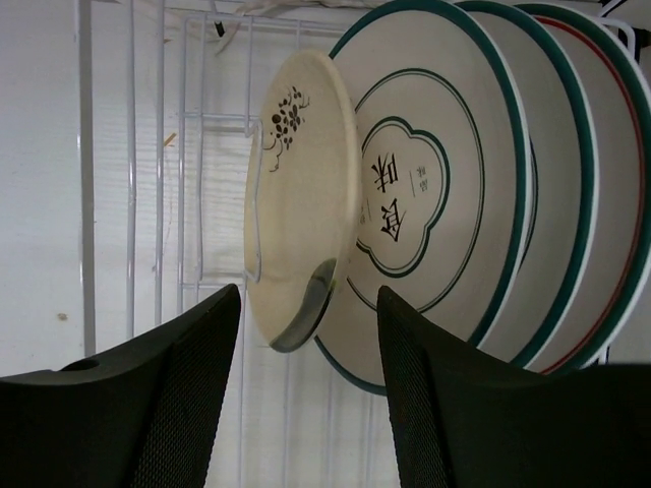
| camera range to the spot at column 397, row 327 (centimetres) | 11 |
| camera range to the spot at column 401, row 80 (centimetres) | 18 |
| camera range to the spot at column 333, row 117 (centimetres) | 18 |
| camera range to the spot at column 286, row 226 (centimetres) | 23 |
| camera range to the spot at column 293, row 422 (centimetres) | 30 |
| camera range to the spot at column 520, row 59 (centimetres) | 13 |
